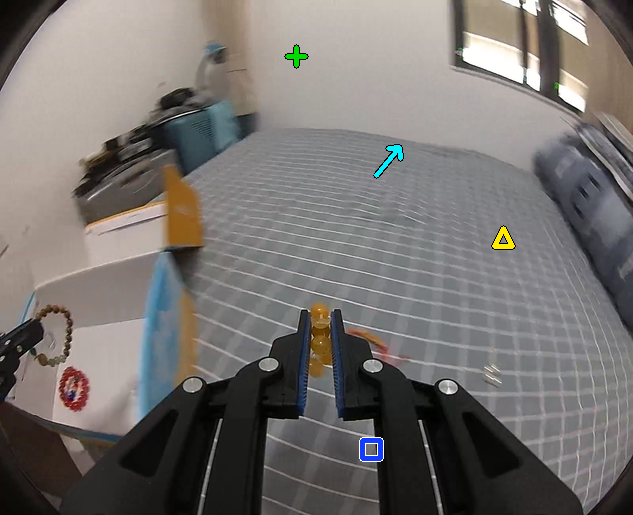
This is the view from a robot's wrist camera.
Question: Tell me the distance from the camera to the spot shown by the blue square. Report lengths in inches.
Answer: 8

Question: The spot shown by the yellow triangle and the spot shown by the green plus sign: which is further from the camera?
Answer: spot shown by the green plus sign

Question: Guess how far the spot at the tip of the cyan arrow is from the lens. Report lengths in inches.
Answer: 35

